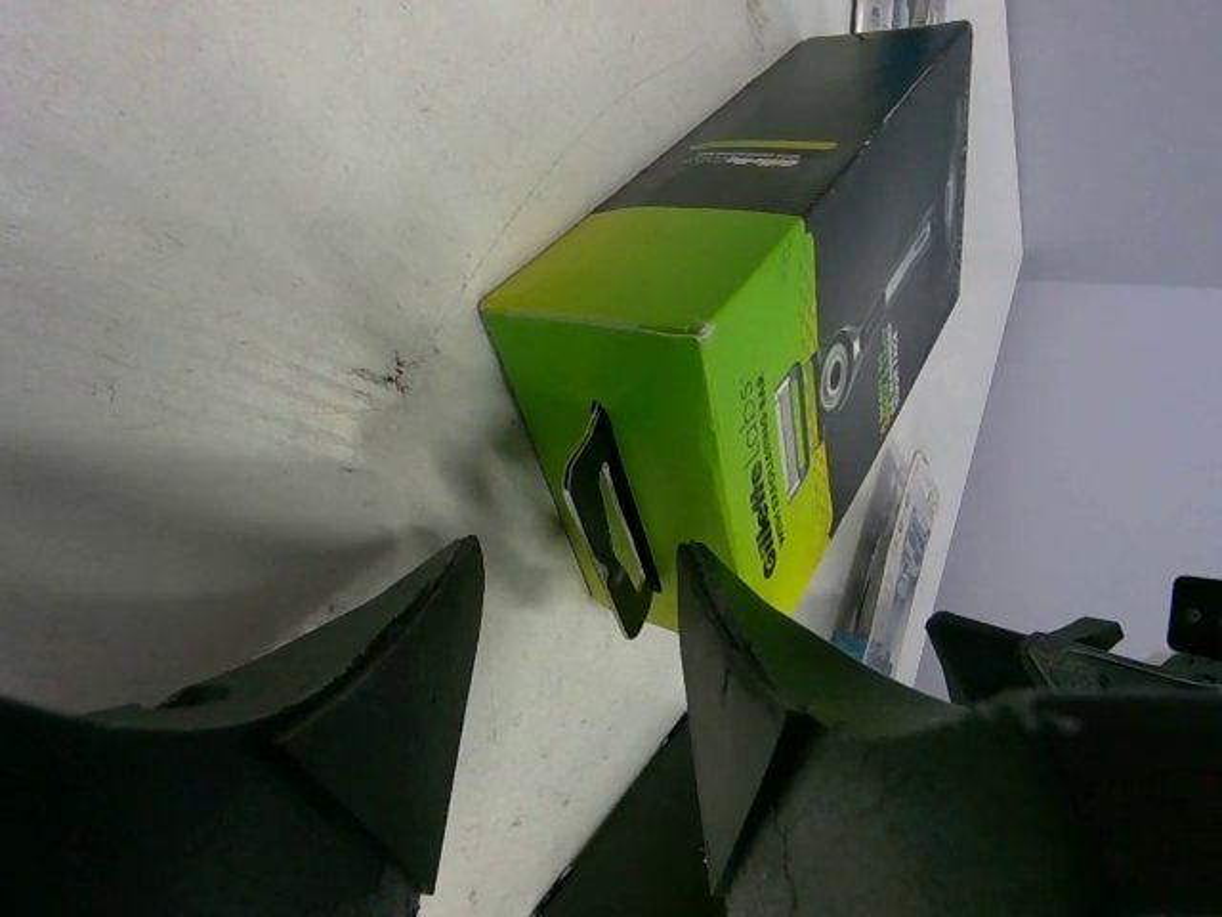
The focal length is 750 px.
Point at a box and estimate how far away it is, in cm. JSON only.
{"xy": [715, 348], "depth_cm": 13.3}
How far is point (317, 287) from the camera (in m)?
0.13
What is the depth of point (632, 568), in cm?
17.5
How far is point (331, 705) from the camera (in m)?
0.07
